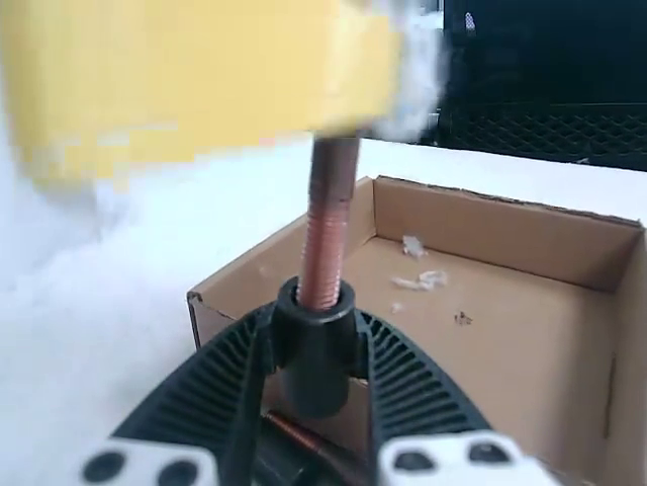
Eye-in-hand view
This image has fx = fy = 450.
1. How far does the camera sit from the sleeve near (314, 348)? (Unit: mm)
The camera is 114 millimetres from the sleeve near (314, 348).
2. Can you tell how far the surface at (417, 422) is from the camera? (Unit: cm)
Roughly 8.5 centimetres from the viewpoint.
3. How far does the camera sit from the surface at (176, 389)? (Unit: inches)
Looks like 3.7 inches.
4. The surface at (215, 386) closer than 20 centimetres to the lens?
Yes
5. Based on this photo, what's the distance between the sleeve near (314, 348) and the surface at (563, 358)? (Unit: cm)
Around 17.5 centimetres, point to point.
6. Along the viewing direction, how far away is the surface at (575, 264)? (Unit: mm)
It's 280 millimetres away.
